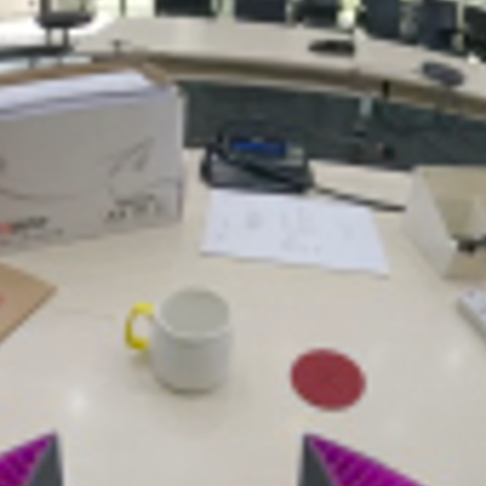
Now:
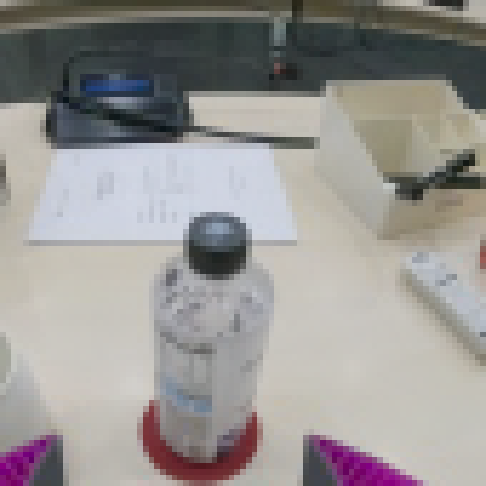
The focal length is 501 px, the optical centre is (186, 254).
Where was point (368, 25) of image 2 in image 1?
[445, 110]
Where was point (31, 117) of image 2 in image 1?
[184, 160]
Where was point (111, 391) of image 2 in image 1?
[270, 351]
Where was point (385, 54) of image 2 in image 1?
[457, 137]
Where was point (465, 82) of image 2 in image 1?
out of view
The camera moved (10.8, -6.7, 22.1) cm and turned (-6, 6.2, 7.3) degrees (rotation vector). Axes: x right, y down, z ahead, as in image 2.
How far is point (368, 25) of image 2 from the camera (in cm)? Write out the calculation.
In image 1: (445, 110)
Lens distortion: too large to triangulate
Depth by eye ≈ 163.6 cm
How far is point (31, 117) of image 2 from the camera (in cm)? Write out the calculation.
In image 1: (184, 160)
Lens distortion: too large to triangulate
Depth by eye ≈ 76.2 cm
